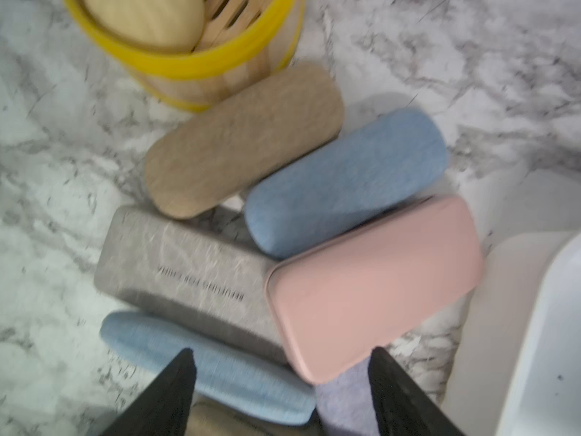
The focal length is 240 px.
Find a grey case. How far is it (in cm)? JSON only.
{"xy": [186, 276], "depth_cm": 17.7}
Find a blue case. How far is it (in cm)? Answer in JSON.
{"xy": [362, 173], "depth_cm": 17.2}
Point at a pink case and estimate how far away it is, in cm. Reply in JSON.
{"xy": [358, 289], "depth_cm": 15.2}
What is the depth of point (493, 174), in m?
0.204
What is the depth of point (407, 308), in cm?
15.8
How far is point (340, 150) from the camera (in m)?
0.174
